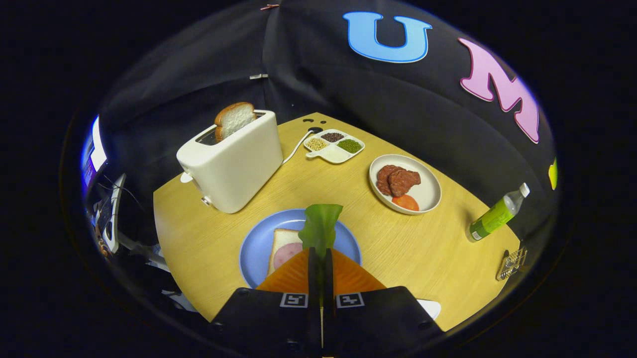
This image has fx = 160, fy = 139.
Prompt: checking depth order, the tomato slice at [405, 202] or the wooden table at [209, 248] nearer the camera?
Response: wooden table

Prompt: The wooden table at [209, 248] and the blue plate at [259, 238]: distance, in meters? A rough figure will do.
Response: 0.12

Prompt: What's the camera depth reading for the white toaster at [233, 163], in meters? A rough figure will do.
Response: 0.25

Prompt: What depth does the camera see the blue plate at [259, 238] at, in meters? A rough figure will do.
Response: 0.26

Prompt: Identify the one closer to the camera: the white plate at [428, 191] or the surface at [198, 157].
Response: surface at [198, 157]

